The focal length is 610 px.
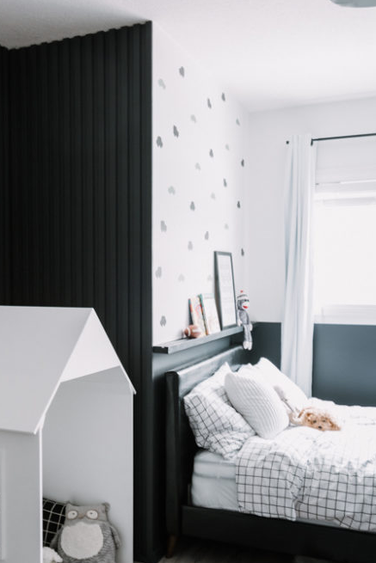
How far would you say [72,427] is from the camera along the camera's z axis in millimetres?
2937

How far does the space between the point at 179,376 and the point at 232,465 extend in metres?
0.49

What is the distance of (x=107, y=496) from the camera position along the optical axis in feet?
9.40

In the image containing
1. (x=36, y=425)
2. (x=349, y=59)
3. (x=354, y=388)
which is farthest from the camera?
(x=354, y=388)

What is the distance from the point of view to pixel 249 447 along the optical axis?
2.89 metres

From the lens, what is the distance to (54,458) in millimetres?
2986

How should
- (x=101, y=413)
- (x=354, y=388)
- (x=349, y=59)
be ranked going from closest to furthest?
(x=101, y=413) < (x=349, y=59) < (x=354, y=388)

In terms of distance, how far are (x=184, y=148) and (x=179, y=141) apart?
0.08 meters

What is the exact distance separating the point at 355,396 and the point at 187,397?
5.54ft

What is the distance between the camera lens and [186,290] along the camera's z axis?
3381 mm

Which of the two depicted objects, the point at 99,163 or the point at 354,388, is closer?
the point at 99,163

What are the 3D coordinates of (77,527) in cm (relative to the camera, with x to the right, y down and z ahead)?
(-51, 115, 275)

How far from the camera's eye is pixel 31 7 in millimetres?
2769

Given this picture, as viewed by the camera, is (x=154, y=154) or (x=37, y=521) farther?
(x=154, y=154)

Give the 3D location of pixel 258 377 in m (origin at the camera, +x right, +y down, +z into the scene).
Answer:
(0.38, 0.53, 3.30)

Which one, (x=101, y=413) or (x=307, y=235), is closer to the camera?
(x=101, y=413)

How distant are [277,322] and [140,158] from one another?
6.37 feet

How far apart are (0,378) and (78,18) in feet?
5.72

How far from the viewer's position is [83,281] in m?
3.10

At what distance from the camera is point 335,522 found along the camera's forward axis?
264cm

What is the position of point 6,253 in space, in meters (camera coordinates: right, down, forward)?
(-0.97, -0.15, 3.19)

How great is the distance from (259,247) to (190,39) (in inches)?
68.9

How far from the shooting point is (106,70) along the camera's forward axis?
3.05 metres
